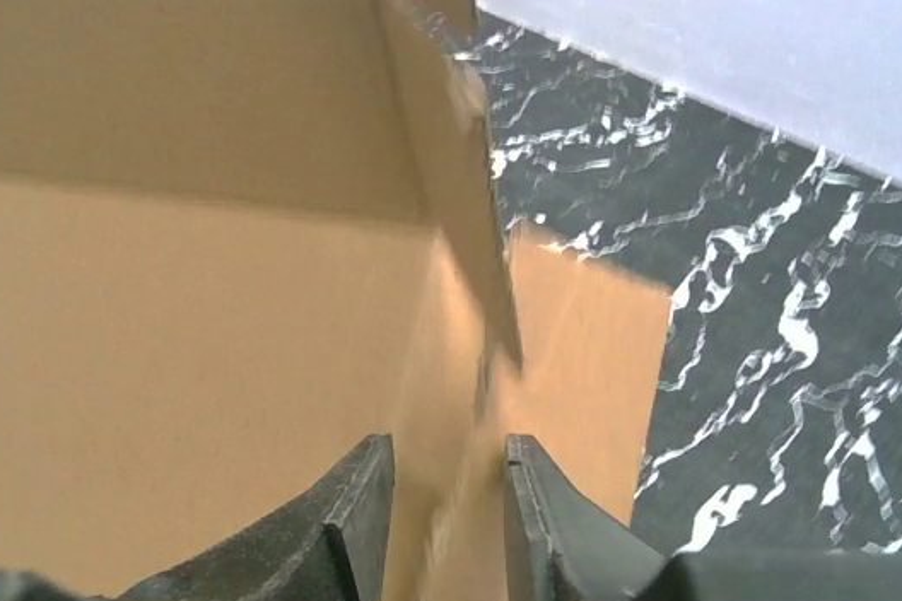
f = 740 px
How far must the fingertips go to be at the box at 137,275? Use mm.
around 113mm

